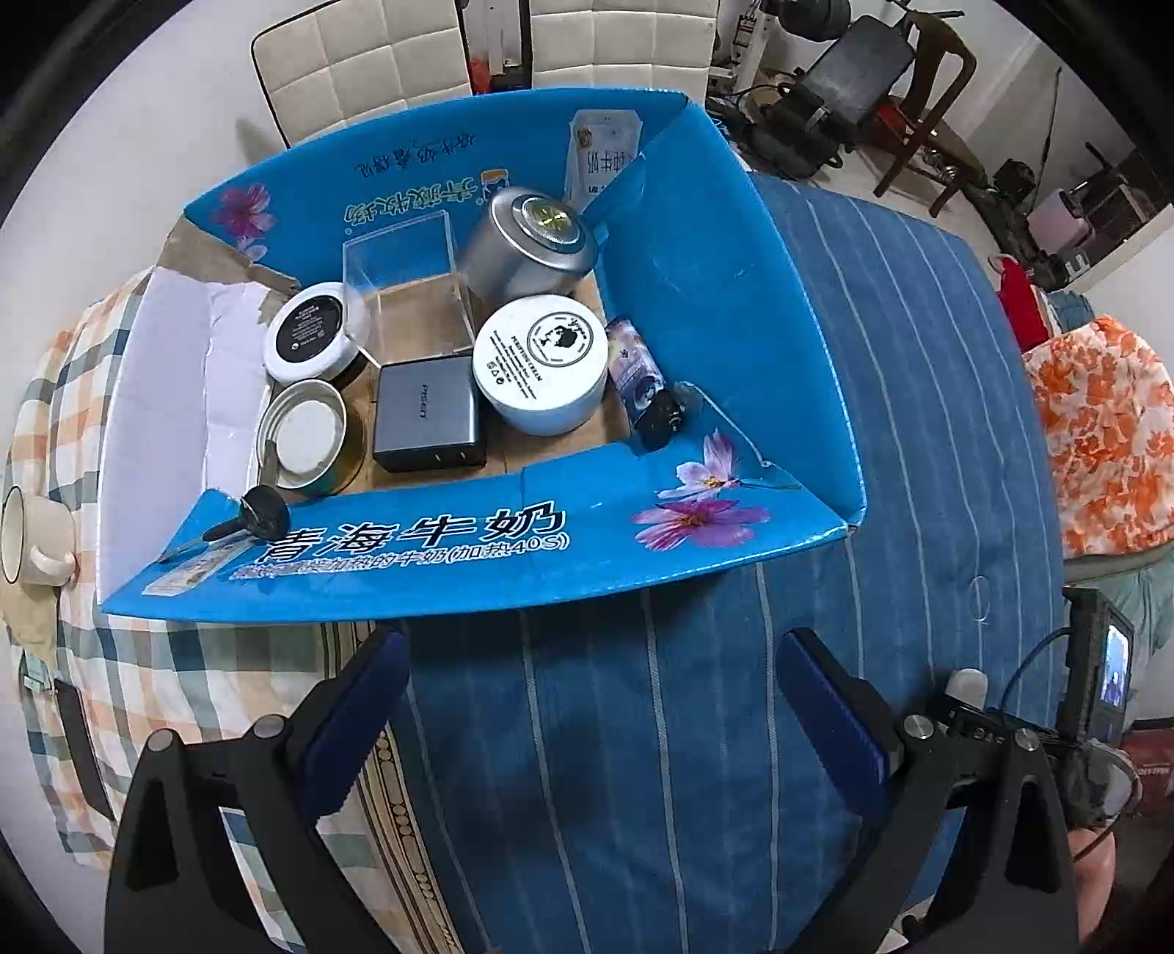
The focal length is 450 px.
Prompt: will need to grip the white jar at column 540, row 352, how wide is it
Give it in cm.
Response: 6

Prompt: How far is the black label at column 312, row 326 to the white jar at column 540, row 352? Give it in cm.
Response: 15

Prompt: So how far away from us is the white jar at column 540, row 352 in this picture? Give it in cm.
Response: 21

